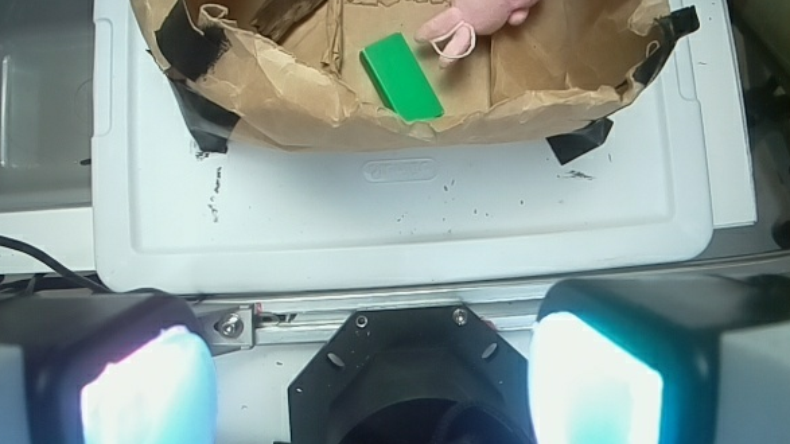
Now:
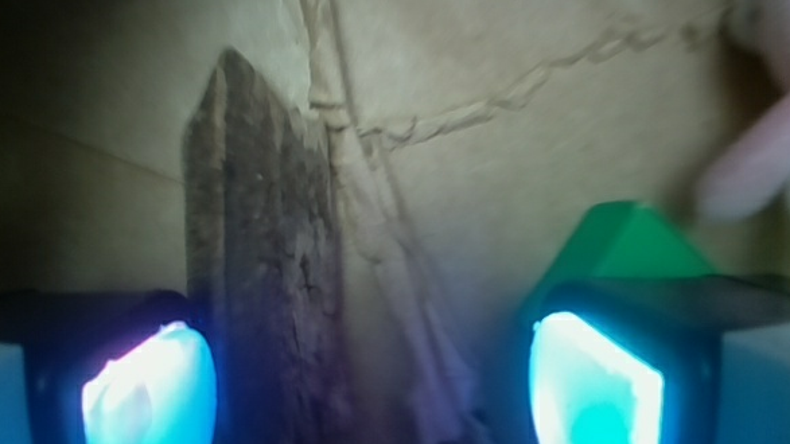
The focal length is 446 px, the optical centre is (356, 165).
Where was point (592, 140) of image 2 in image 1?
[404, 22]
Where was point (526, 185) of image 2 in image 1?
[379, 26]
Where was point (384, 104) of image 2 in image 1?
out of view
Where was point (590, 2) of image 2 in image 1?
out of view
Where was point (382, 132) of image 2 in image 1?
out of view
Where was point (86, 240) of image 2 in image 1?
out of view
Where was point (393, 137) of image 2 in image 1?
out of view
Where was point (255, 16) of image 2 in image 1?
out of view
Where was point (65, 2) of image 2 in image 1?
out of view
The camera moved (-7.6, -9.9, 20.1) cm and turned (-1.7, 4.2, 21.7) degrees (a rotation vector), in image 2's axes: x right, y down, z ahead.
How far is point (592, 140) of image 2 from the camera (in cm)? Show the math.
Same point in image 1: (404, 22)
Lens distortion: small
With the camera's turn undone = (404, 22) rotated by (1.7, -4.2, -21.7) degrees = (313, 6)
Parallax in x = 313 − 592 = -279 px
Pixels from centre = 313 − 356 = -43 px
Depth = (focal length × move right − pixels from centre × move ahead) ÷ parallax = (446 × (-7.6) − (-43) × 20.1) ÷ (-279) = (-3389.6 − (-864.3)) ÷ (-279) = -2525.3 ÷ (-279) = 9.1 cm
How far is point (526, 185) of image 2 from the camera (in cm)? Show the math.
Same point in image 1: (379, 26)
Lens distortion: small
With the camera's turn undone = (379, 26) rotated by (1.7, -4.2, -21.7) degrees = (291, 19)
Parallax in x = 291 − 526 = -235 px
Pixels from centre = 291 − 356 = -65 px
Depth = (focal length × move right − pixels from centre × move ahead) ÷ parallax = (446 × (-7.6) − (-65) × 20.1) ÷ (-235) = (-3389.6 − (-1306.5)) ÷ (-235) = -2083.1 ÷ (-235) = 8.9 cm
